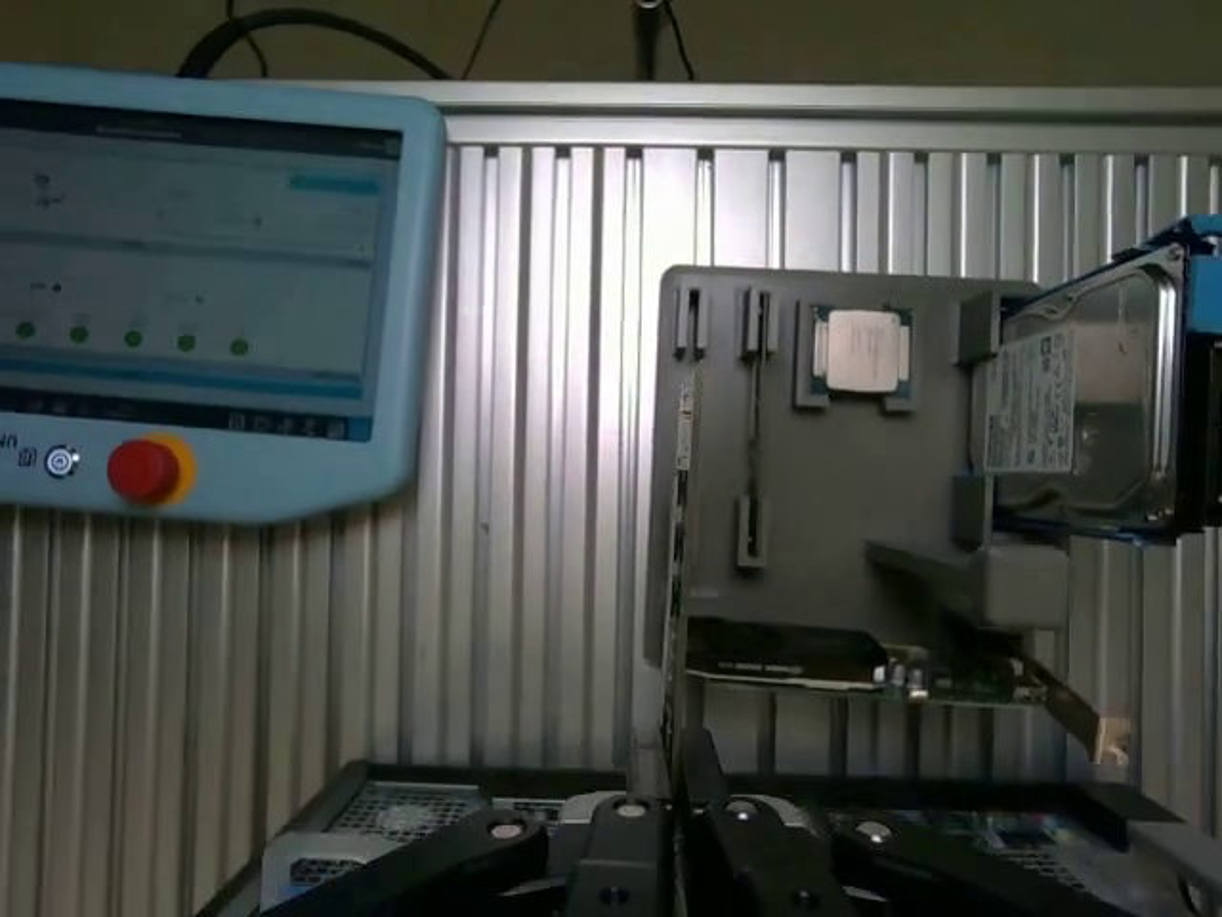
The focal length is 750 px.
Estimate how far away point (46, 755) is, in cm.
41.6
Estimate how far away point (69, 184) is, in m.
0.394
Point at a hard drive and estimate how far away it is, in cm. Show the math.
Position in the image: (1100, 377)
Endpoints: (1097, 272), (1097, 533)
Span in pixels = 533 - 272 = 261 px
Physical span ≈ 10.4 cm
Depth = focal length * physical span / span in pixels = 750 * 10.4 / 261 = 29.9 cm
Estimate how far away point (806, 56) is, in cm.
122.4
